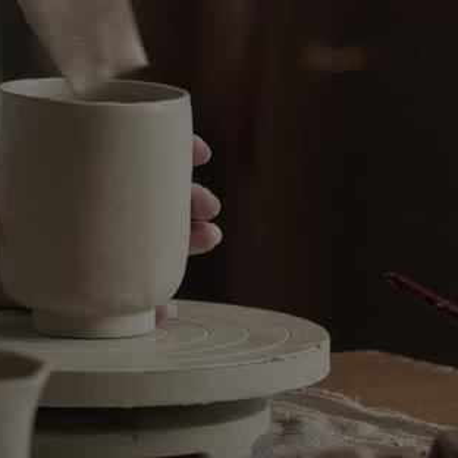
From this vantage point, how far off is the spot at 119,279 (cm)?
108.2 centimetres
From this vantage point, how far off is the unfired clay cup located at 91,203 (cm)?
106.7 centimetres
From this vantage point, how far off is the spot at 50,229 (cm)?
107.6 centimetres
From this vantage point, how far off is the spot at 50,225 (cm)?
107.5 centimetres
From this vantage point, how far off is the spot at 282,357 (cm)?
107.2 centimetres
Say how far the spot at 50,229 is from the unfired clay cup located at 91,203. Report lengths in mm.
25 millimetres
